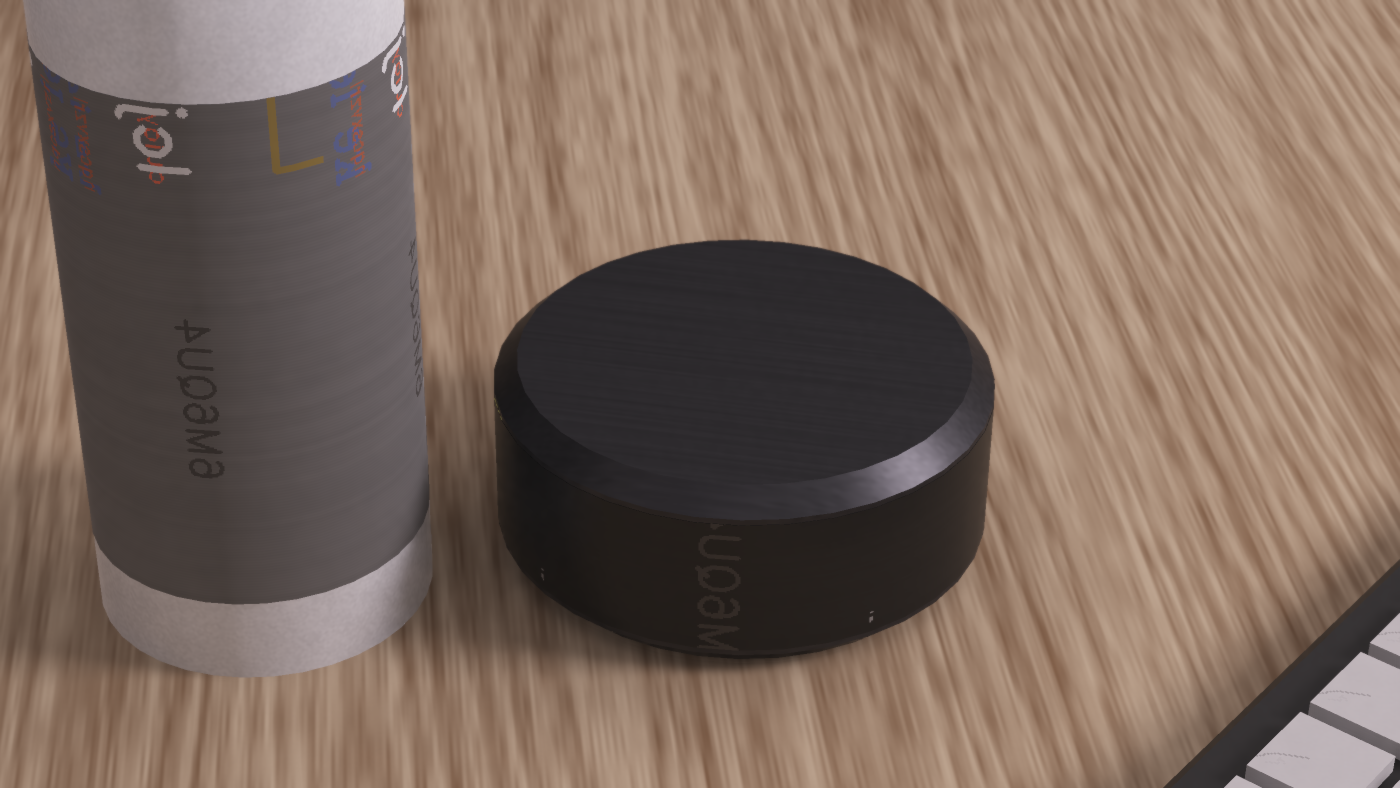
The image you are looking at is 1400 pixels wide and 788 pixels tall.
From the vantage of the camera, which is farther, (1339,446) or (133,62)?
(1339,446)

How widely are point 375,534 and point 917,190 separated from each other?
0.18 meters

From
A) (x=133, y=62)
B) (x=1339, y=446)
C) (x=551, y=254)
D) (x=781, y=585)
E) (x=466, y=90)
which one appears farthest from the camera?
(x=466, y=90)

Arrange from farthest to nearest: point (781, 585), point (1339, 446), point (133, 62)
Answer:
point (1339, 446)
point (781, 585)
point (133, 62)

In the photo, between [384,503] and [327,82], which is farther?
[384,503]

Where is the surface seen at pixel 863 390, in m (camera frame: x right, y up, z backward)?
(0.027, 0.001, -0.471)

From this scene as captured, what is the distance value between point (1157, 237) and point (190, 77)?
9.72 inches

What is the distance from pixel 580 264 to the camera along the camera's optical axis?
22.55 inches

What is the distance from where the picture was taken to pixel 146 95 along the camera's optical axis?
40.4cm

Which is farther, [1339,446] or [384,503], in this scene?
[1339,446]

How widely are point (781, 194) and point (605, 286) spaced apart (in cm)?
10.8

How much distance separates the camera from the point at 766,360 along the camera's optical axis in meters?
0.48

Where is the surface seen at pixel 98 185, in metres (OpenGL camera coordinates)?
(-0.088, 0.031, -0.417)

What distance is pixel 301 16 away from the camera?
40.3 centimetres

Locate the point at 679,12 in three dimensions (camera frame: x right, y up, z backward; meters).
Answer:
(-0.005, 0.090, -0.671)

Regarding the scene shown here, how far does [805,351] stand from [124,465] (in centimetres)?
11.5

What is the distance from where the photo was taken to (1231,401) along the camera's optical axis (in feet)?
1.75

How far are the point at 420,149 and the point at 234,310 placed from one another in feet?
0.64

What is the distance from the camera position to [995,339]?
1.806 ft

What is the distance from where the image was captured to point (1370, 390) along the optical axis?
1.761 feet

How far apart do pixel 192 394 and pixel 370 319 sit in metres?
0.03

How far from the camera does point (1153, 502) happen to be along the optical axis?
50.5cm

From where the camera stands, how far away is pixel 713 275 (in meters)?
0.50
